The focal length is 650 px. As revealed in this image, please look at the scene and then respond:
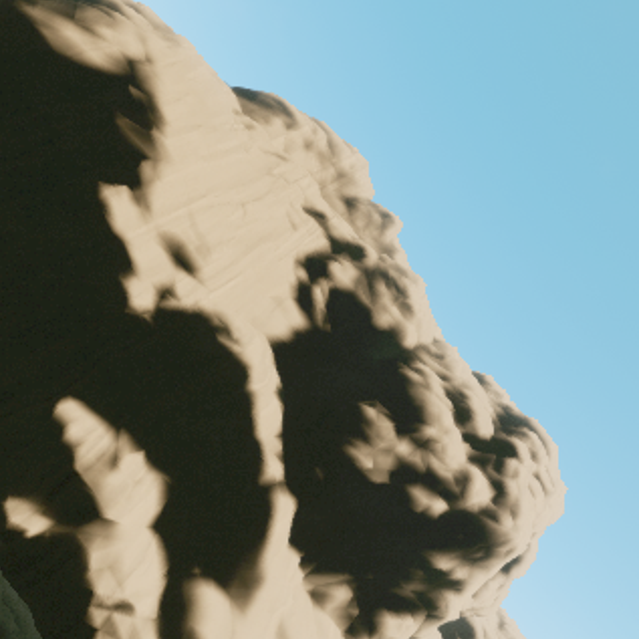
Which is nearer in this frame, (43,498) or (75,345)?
(43,498)

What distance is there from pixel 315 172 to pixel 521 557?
28228 millimetres

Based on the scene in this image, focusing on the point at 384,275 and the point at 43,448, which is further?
the point at 384,275

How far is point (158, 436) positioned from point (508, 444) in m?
18.9

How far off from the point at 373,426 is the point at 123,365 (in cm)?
1123

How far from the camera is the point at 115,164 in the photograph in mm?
28044

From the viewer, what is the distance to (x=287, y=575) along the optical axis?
92.5 ft

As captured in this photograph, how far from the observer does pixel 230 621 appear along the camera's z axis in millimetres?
25510

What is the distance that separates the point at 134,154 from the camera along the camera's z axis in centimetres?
2814

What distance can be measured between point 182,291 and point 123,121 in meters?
7.50

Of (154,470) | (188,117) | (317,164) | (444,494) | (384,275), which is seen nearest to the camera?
(154,470)

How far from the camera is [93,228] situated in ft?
89.9

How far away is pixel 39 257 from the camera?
2700cm

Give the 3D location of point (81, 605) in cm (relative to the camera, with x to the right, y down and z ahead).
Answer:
(-703, 850, 2327)

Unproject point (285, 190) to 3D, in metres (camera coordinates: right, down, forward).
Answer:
(-1.89, -7.77, 38.10)

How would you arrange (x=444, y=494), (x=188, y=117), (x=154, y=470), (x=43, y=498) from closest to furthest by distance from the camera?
(x=43, y=498), (x=154, y=470), (x=188, y=117), (x=444, y=494)

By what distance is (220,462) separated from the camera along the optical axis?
2834cm

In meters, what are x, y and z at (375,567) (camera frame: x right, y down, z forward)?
(2.83, 10.88, 31.39)

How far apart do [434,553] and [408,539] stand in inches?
61.3

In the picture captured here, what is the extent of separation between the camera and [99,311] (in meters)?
27.6

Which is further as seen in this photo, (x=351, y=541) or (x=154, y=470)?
(x=351, y=541)

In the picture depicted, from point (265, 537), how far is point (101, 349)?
9.74m

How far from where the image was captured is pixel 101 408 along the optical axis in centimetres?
2632
